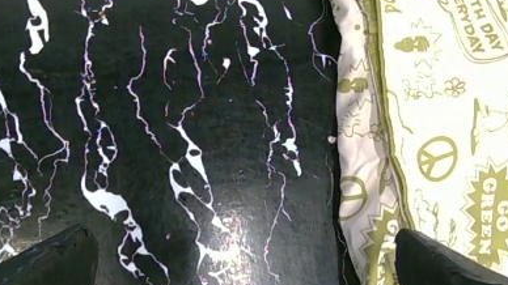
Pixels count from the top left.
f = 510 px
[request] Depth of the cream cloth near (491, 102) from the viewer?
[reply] approximately 34.3 centimeters
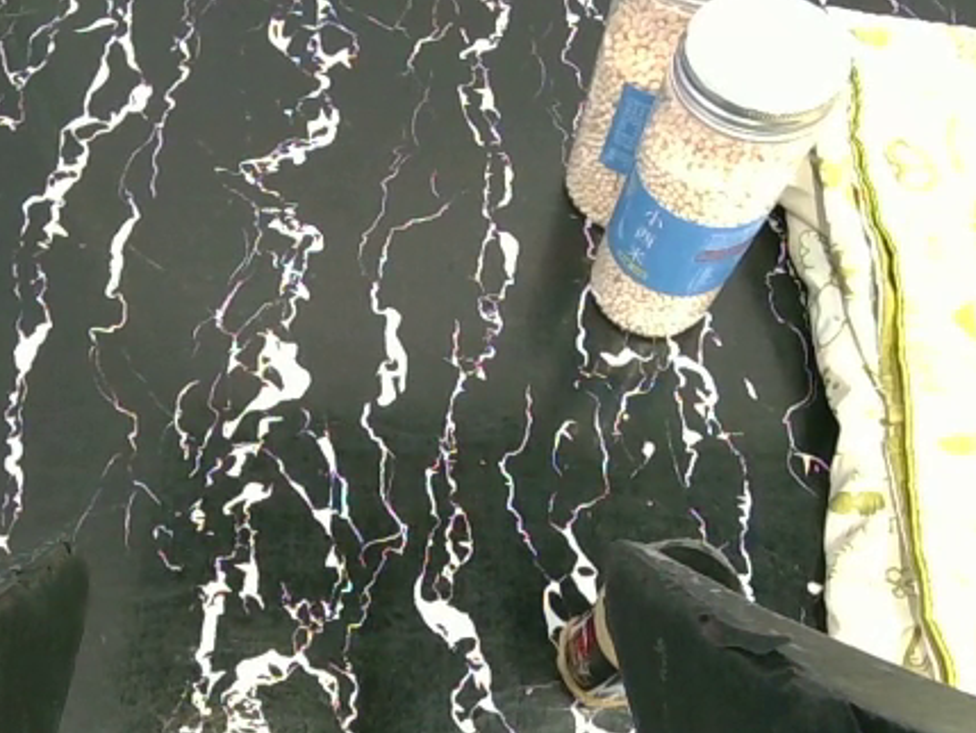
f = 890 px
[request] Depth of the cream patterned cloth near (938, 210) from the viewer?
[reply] approximately 41.8 centimeters
